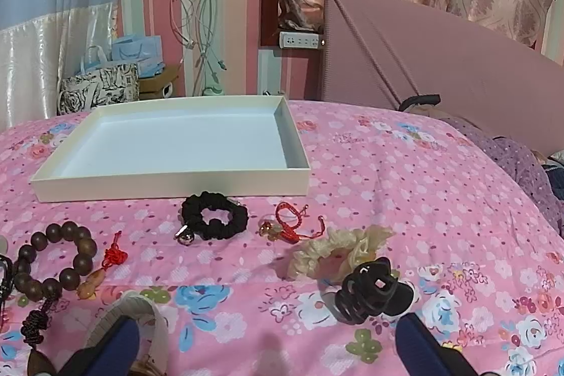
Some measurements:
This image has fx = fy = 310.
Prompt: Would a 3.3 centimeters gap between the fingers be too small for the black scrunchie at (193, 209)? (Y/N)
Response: Y

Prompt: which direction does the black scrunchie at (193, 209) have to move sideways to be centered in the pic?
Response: right

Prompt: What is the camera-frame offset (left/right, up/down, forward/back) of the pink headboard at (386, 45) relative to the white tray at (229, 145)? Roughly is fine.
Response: 49 centimeters to the right, then 54 centimeters up, then 51 centimeters forward

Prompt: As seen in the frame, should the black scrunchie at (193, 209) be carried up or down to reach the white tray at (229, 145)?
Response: up

